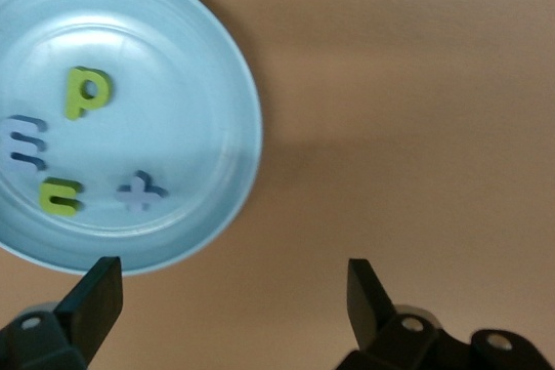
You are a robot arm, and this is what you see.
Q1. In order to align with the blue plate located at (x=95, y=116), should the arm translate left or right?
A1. left

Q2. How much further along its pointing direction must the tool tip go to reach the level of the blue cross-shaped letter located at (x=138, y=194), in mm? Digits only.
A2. 100

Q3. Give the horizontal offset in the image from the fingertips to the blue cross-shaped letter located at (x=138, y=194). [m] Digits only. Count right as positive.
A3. -0.070

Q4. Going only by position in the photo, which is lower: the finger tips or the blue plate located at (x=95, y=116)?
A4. the finger tips

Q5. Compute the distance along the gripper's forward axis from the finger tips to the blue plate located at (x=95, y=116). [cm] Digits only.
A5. 9.2

